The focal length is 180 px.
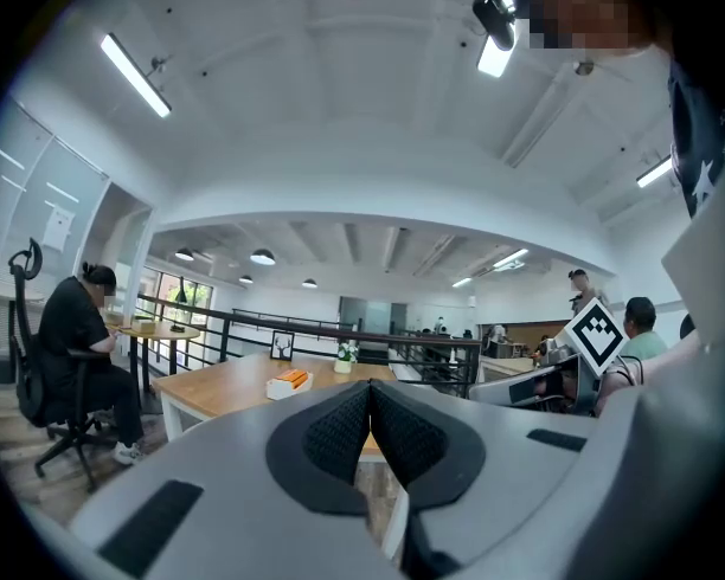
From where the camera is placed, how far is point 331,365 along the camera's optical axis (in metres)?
1.21

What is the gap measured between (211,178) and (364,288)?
17.156ft

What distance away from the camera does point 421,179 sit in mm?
1836

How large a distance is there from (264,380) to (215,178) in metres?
3.11

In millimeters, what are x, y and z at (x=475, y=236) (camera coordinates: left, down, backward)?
(-1270, -613, -1783)

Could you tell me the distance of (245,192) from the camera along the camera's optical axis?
6.270 feet

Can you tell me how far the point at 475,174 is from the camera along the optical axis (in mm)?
1853

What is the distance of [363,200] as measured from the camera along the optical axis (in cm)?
177.9

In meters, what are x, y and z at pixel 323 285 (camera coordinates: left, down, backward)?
(1.397, -0.152, -6.435)

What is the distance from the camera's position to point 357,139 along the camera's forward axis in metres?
1.95

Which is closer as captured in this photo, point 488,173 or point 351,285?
point 488,173

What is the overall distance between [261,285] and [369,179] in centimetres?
620.2

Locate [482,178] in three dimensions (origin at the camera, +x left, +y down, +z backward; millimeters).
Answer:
(-1545, -1456, -1844)

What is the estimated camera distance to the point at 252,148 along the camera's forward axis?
2.08 metres

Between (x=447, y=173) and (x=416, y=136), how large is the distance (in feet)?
2.30

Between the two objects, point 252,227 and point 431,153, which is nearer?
point 431,153

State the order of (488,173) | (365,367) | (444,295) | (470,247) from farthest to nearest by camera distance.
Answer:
(444,295) > (470,247) > (488,173) > (365,367)

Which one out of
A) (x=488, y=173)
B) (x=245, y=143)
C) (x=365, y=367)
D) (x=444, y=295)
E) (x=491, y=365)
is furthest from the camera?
(x=444, y=295)

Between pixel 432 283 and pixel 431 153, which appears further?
pixel 432 283

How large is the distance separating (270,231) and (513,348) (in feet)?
25.89

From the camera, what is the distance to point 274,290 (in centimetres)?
641.8

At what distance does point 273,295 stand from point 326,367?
6.12 meters

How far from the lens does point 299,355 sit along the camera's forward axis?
4.416 feet
